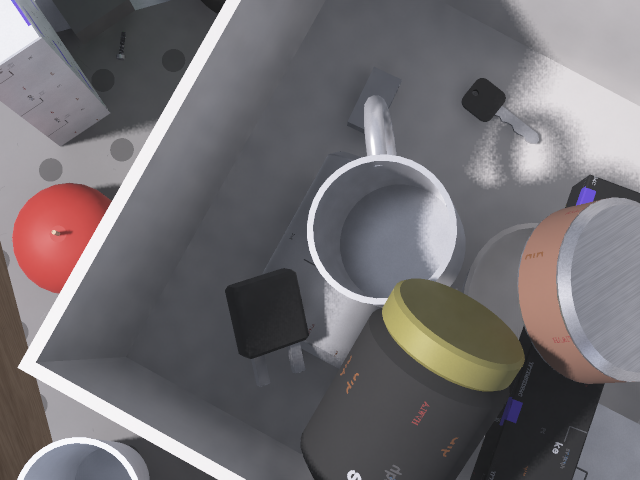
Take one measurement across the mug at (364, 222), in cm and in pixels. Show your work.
Actual size ≈ 6.9 cm
Edge pixels: (312, 258), (433, 175)
Size in the image = √((433 − 312)² + (258 − 175)²) = 147 px
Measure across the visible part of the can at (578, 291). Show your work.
Actual size ≈ 8.1 cm
Edge pixels: (578, 205), (578, 381)
Size in the image = 381 − 205 = 176 px
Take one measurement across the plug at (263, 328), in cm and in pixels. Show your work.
Actual size ≈ 3.9 cm
Edge pixels: (235, 335), (305, 320)
Size in the image = √((305 − 235)² + (335 − 320)²) = 72 px
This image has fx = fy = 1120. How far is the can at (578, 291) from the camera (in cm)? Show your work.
Depth = focal length × actual size / size in the image = 1120 × 8.1 / 176 = 51.5 cm
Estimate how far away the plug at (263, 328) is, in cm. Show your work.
Depth = focal length × actual size / size in the image = 1120 × 3.9 / 72 = 60.7 cm
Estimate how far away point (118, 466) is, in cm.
67.6
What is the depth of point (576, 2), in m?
0.598
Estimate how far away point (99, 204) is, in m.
0.647
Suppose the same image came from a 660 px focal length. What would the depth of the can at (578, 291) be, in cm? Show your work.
Depth = focal length × actual size / size in the image = 660 × 8.1 / 176 = 30.4 cm
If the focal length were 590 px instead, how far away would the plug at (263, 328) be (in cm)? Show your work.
Depth = focal length × actual size / size in the image = 590 × 3.9 / 72 = 32.0 cm
